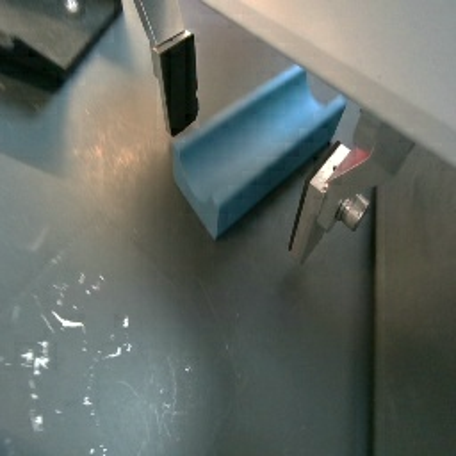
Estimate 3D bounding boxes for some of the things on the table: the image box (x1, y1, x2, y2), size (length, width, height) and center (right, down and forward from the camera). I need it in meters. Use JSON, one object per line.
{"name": "blue grooved block", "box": [173, 66, 346, 239], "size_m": [0.099, 0.038, 0.023], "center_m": [0.020, -0.036, 0.160]}

